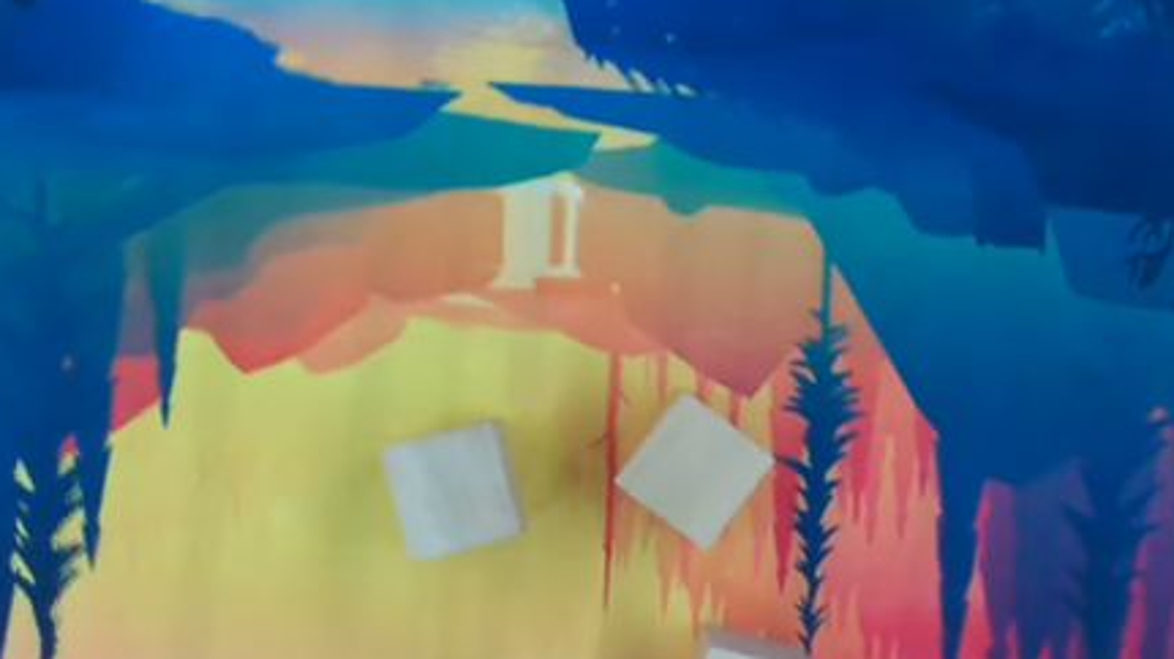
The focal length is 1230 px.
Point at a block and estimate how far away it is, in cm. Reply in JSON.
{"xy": [695, 469], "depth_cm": 31.9}
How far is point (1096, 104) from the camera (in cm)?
34.5
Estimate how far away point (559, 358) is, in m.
0.342
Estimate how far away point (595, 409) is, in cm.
34.4
